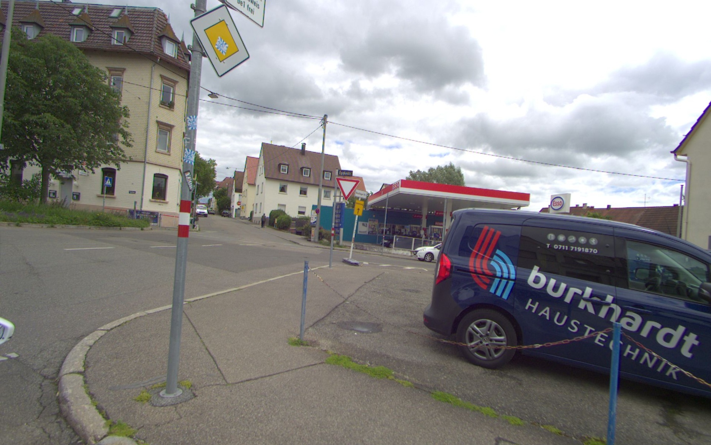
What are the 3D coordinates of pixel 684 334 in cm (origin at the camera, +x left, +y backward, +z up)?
(-310, -346, -93)

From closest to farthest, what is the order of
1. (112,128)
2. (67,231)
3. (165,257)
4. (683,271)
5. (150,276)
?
(683,271) < (150,276) < (165,257) < (67,231) < (112,128)

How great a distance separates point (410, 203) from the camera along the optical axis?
124 ft

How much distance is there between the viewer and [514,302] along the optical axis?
4.00m

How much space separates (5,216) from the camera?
1272 centimetres

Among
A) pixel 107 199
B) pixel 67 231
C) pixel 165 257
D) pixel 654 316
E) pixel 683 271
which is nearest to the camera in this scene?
pixel 654 316

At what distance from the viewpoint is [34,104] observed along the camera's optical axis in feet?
53.4

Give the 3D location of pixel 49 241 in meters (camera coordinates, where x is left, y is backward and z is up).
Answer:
(8.53, -10.14, -0.24)

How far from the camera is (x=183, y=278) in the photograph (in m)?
7.55

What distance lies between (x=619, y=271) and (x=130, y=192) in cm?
2976

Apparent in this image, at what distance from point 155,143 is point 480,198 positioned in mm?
25216

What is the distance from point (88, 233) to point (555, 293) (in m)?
16.0

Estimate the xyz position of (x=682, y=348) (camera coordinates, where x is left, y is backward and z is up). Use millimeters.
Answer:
(-3091, -3472, -1062)

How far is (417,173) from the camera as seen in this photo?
2203 inches

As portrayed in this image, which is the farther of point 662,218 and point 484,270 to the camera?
point 662,218

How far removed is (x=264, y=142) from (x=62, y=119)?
40.5m

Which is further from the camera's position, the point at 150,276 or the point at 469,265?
the point at 150,276

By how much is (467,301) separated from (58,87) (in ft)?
66.1

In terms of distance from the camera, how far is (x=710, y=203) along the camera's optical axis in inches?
569

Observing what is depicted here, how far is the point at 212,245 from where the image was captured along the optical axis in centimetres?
1544

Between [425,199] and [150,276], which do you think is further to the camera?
[425,199]

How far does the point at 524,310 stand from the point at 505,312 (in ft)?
1.11

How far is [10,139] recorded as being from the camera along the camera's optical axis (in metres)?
15.5
